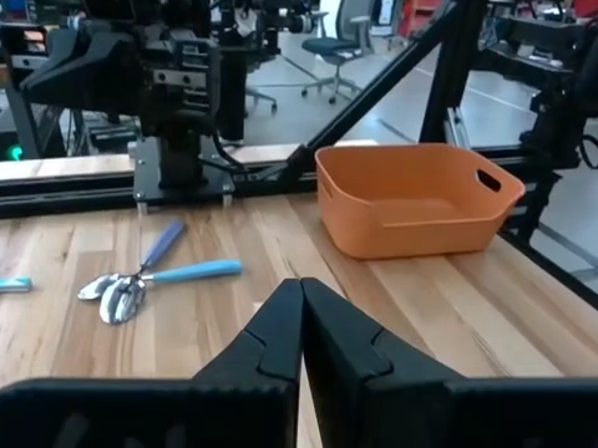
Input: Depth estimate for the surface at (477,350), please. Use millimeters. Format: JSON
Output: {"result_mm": 343}
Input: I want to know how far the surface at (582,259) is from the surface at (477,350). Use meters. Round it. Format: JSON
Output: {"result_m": 2.06}
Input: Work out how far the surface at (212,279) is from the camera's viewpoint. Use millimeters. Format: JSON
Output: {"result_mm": 394}
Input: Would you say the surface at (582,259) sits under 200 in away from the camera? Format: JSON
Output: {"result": true}
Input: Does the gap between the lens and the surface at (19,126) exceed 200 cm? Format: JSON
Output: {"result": false}
